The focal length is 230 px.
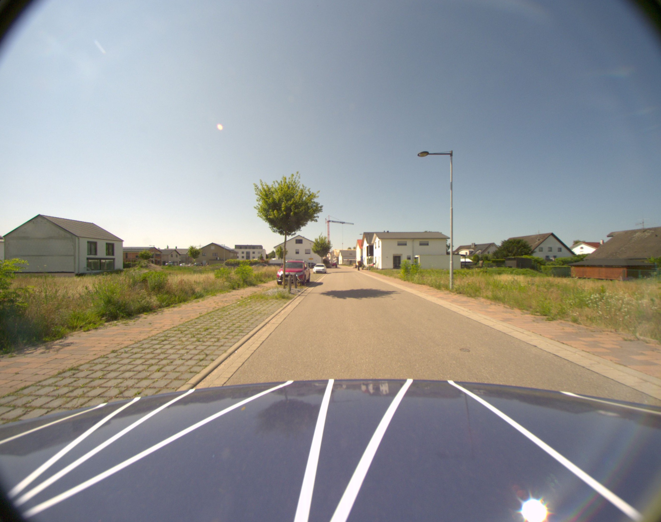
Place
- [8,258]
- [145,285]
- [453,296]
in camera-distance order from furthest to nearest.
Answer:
1. [8,258]
2. [453,296]
3. [145,285]

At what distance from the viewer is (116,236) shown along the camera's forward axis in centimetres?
4554

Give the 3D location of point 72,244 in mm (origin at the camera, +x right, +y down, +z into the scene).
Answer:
(-42144, -3137, 37739)

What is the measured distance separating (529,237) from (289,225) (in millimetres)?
85691

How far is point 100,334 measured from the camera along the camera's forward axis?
5.12m

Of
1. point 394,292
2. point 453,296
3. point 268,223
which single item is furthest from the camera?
point 394,292

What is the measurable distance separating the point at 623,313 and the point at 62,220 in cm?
6379

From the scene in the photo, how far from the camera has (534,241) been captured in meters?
67.0

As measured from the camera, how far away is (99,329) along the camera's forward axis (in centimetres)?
530

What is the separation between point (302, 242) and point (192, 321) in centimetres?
5926

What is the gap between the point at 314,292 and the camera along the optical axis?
509 inches

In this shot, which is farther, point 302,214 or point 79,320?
point 302,214

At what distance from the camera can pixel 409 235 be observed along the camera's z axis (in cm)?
4394

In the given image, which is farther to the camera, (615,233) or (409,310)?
(615,233)

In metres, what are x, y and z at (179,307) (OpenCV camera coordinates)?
(-5.30, 1.53, 8.05)

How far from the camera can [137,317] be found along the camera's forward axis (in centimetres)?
644

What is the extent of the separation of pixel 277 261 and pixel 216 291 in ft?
169

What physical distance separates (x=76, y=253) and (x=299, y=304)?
49471 mm

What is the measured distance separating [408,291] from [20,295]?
12645 mm

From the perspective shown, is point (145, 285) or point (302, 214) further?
point (302, 214)

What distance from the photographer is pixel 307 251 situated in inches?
2560

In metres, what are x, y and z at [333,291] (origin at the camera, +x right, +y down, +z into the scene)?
(0.09, 1.57, 13.27)

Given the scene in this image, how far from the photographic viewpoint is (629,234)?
46732 mm
